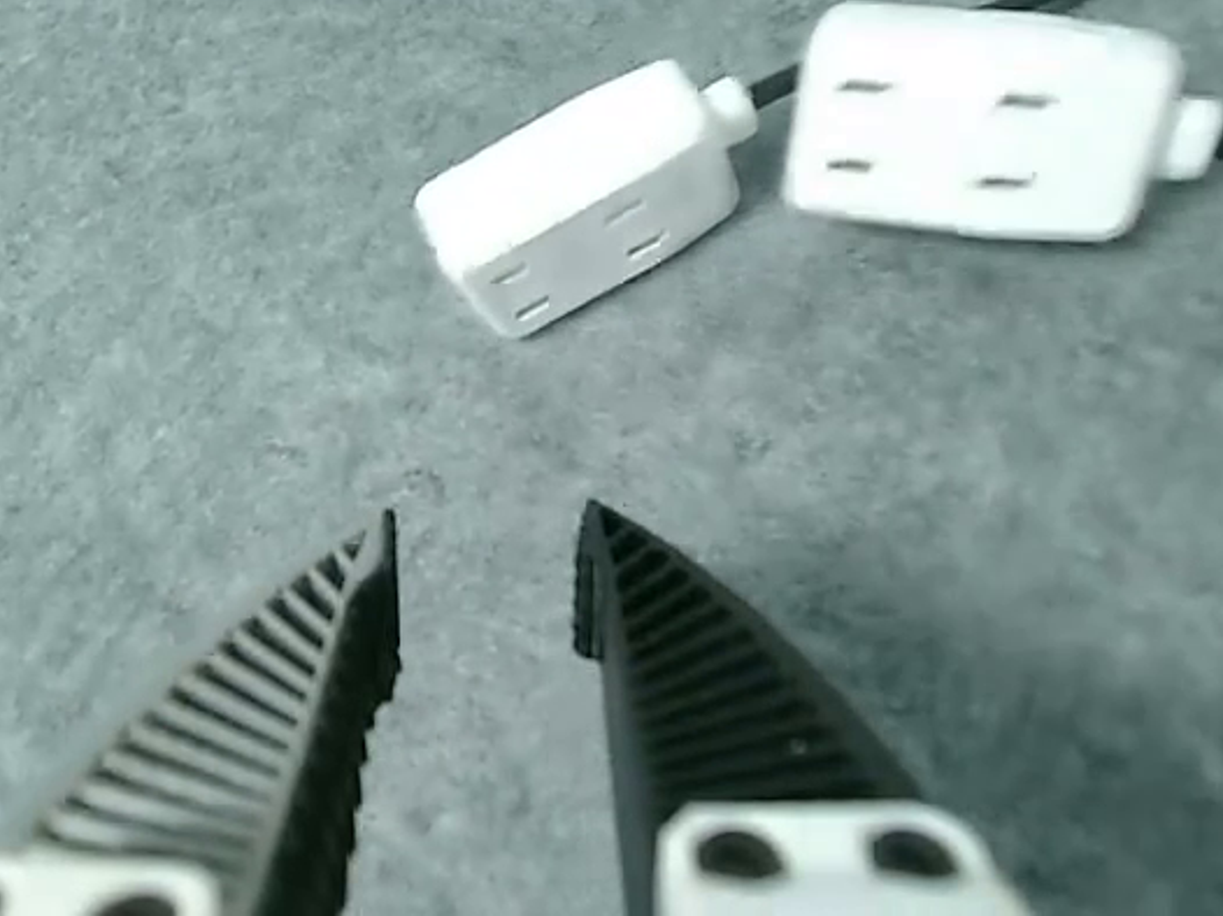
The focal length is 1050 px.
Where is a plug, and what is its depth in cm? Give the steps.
Position in the image: (587, 196)
Edges: (447, 275), (752, 106)
Apparent size = sqrt((752 - 447)^2 + (275 - 106)^2) = 349 px
Actual size: about 5.6 cm
Distance from the camera = focal length * actual size / apparent size = 1050 * 5.6 / 349 = 16.8 cm
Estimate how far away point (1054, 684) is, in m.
0.140
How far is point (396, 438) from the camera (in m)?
0.188
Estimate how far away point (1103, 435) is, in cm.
15.0
